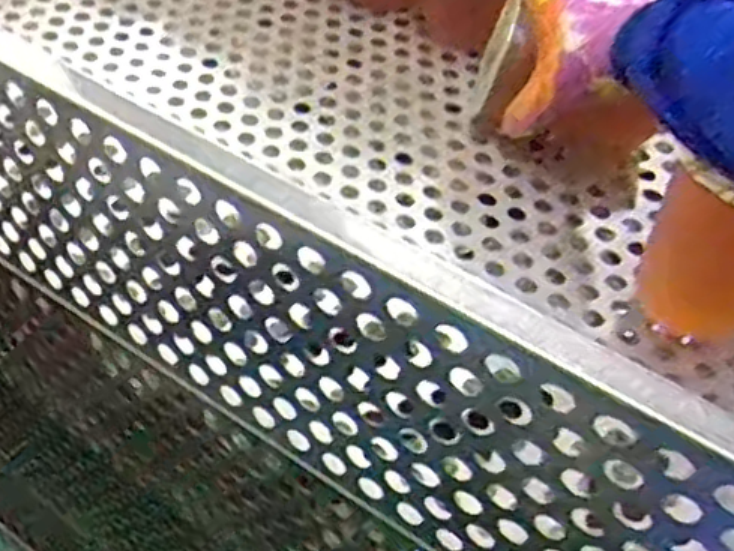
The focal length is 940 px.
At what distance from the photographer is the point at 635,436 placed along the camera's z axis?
34.8 cm

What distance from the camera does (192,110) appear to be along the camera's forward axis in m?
0.669

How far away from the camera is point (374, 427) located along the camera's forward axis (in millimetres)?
433

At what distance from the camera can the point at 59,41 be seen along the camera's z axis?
434mm

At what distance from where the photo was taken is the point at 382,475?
1.493 feet

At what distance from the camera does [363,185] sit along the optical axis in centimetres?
64.5

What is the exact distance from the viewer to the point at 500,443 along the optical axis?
0.391 metres

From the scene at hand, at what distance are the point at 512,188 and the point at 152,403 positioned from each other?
28.6 cm

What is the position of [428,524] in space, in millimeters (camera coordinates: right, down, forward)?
(25, 116, 458)

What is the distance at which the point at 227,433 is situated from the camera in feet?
1.686

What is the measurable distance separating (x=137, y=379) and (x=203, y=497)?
10.0 centimetres

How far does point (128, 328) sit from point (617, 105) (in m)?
0.318

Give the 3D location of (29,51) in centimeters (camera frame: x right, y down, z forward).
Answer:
(-15.9, -10.6, 42.1)

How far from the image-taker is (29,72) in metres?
0.411

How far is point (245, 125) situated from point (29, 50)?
25.3cm

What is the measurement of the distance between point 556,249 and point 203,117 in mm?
254

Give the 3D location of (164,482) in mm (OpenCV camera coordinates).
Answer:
(-135, 136, 608)

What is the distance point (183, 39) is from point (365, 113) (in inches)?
6.36
